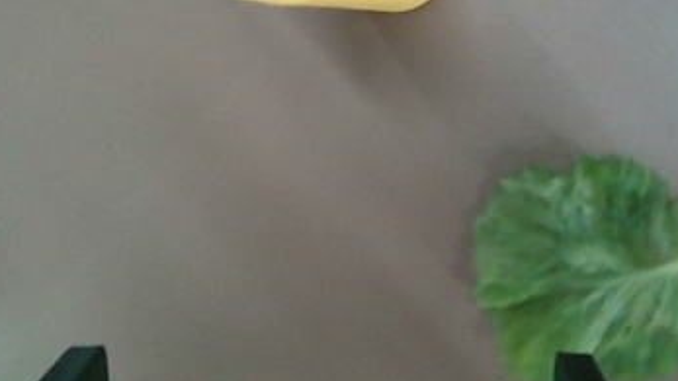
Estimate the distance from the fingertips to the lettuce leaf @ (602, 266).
Around 230 mm, I'd say.
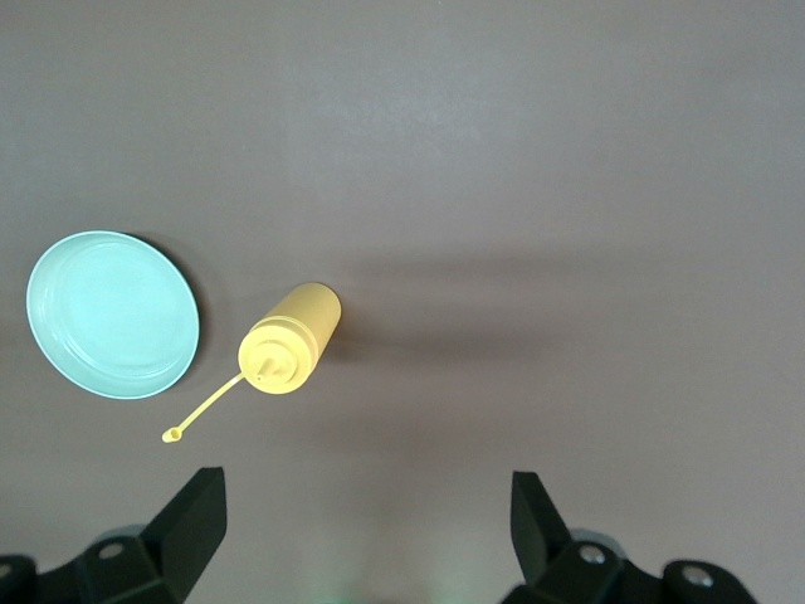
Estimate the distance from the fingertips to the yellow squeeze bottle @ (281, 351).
Around 244 mm, I'd say.
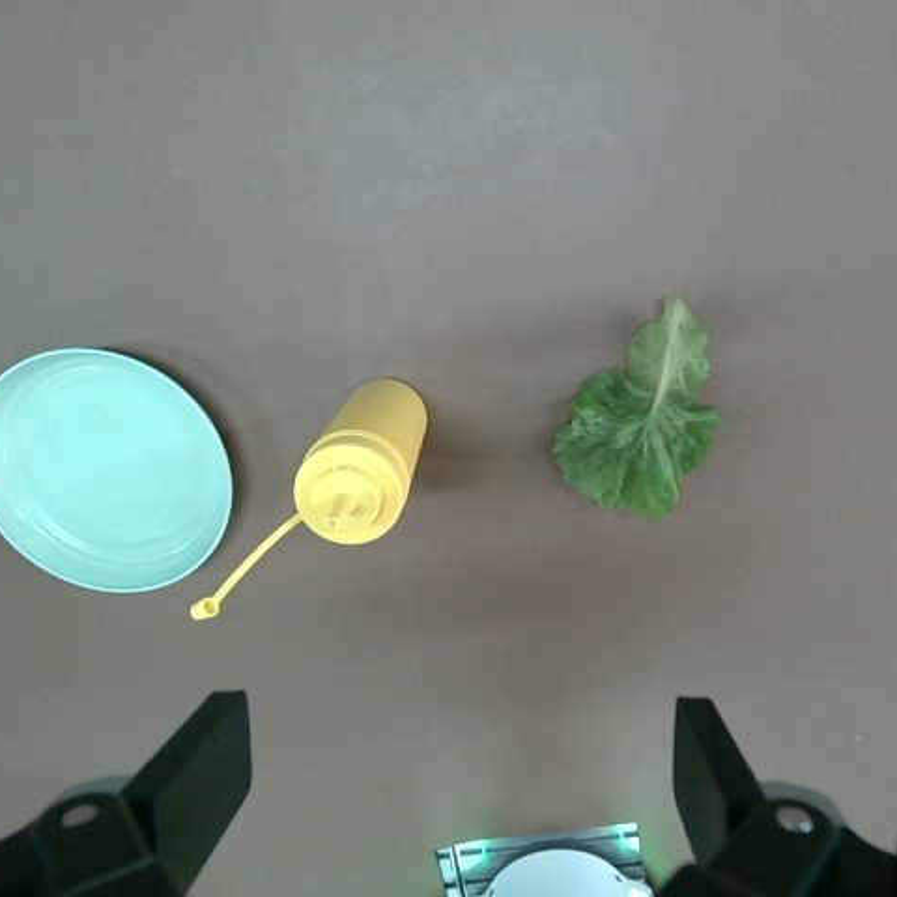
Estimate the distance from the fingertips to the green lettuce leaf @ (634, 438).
Around 409 mm, I'd say.
